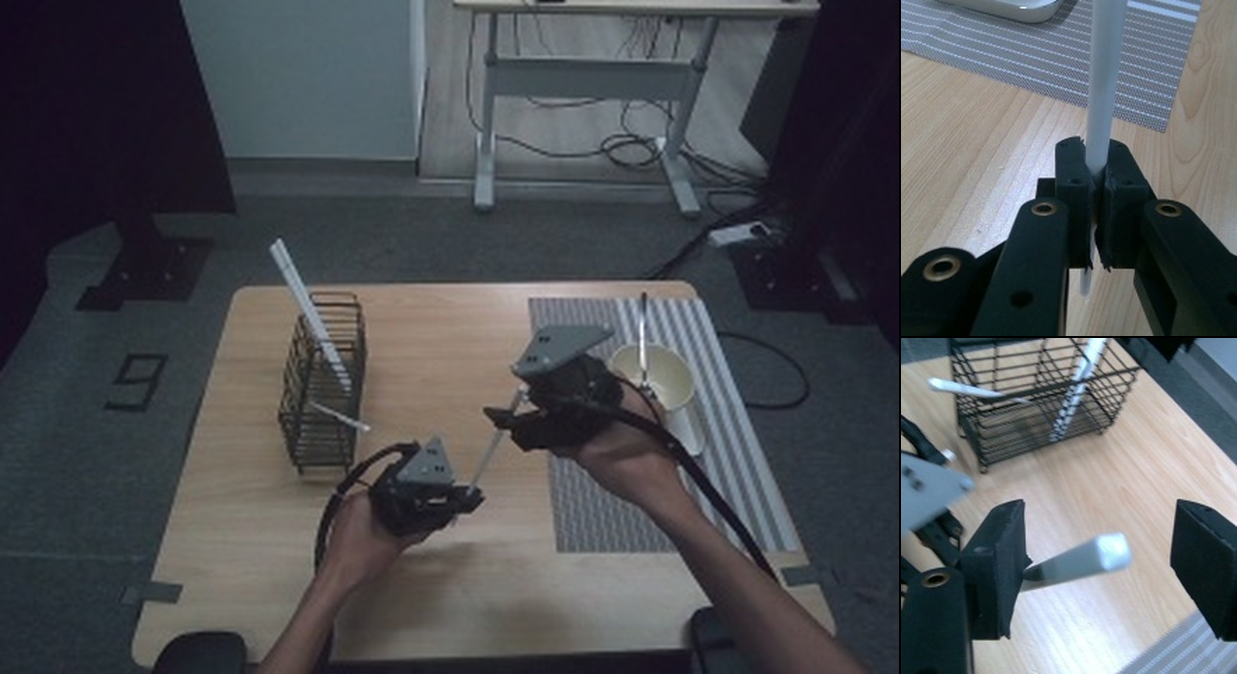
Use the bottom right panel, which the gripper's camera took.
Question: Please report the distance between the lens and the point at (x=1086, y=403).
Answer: about 18.9 inches

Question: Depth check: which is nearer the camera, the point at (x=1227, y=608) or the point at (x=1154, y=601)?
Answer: the point at (x=1227, y=608)

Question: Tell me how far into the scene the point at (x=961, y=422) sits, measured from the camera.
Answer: about 14.6 inches

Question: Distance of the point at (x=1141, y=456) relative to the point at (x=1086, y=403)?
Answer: about 4.8 inches

